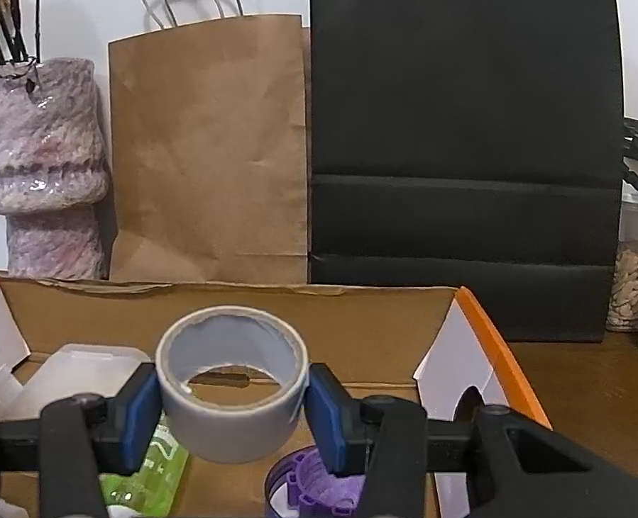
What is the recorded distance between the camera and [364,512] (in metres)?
0.063

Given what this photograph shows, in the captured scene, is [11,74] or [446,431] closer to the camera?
[446,431]

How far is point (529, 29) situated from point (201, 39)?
289 mm

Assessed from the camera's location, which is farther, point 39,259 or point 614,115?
point 39,259

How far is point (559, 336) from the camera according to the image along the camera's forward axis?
1.338 feet

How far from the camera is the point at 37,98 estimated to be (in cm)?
42.4

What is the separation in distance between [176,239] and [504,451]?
446mm

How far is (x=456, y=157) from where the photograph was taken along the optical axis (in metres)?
0.393

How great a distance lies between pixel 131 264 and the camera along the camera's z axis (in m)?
0.507

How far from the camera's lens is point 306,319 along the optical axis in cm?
33.3

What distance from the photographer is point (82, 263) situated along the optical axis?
501 millimetres

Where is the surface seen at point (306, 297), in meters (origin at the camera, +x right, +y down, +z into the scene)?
(-0.007, 0.024, 0.329)

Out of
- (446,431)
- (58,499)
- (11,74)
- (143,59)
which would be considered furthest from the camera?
(143,59)

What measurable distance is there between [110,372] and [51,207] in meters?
0.252

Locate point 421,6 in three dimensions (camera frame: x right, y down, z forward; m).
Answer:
(0.085, -0.193, 0.370)

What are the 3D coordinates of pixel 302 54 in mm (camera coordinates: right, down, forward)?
(-11, -183, 451)

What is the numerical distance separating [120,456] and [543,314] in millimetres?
388

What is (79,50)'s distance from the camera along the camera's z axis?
1.708 feet

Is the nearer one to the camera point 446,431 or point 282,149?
point 446,431

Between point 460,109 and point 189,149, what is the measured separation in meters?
0.244

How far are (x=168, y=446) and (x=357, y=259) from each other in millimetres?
234

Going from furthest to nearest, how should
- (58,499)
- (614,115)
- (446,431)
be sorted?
(614,115) > (446,431) > (58,499)

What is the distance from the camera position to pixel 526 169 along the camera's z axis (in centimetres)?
38.5
